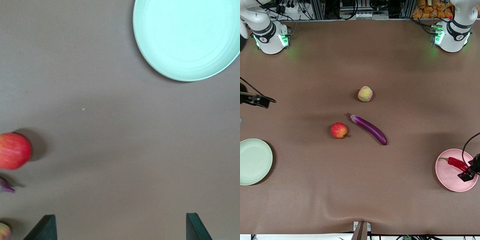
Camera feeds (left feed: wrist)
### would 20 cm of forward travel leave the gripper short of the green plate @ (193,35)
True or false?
true

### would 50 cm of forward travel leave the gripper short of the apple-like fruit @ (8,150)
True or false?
false

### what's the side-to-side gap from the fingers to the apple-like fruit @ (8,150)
left by 24 cm

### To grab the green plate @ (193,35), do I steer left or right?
right

